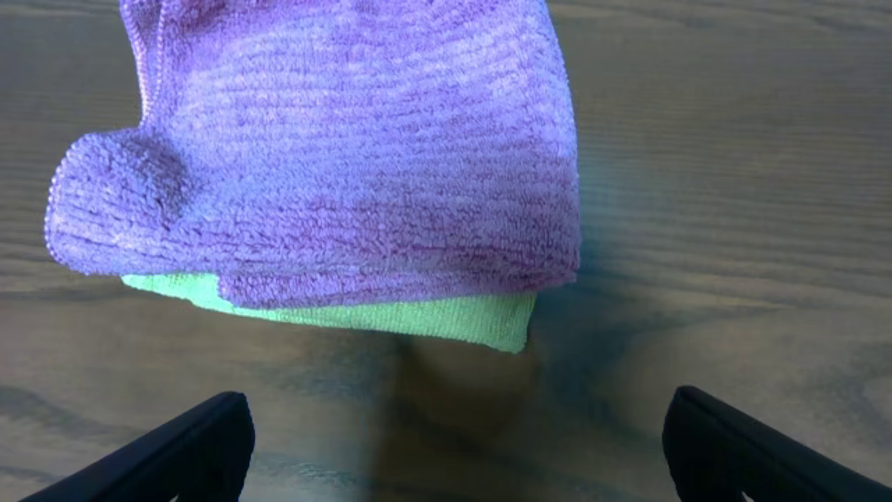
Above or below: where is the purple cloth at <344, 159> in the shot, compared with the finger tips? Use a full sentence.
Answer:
In the shot, the purple cloth at <344, 159> is above the finger tips.
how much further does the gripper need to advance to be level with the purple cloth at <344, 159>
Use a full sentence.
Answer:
Depth-wise, along the approach, the purple cloth at <344, 159> lies in front of the fingers by 8.2 centimeters.
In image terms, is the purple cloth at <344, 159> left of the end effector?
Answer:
yes
